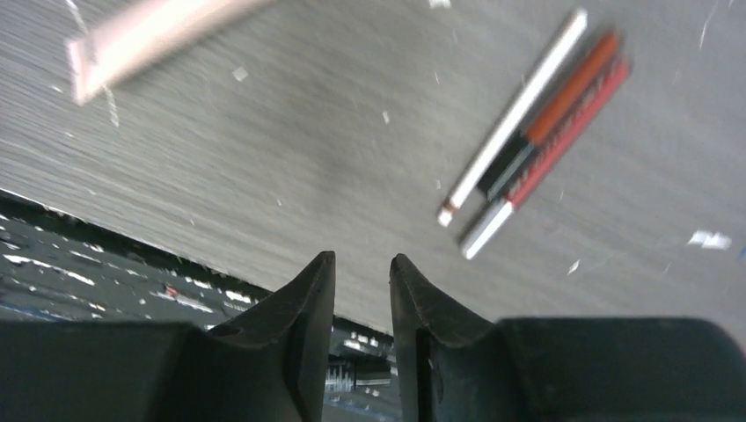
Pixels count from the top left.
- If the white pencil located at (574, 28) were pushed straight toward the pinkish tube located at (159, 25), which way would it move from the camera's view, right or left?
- left
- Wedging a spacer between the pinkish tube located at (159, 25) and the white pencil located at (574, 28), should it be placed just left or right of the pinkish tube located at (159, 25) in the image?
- right
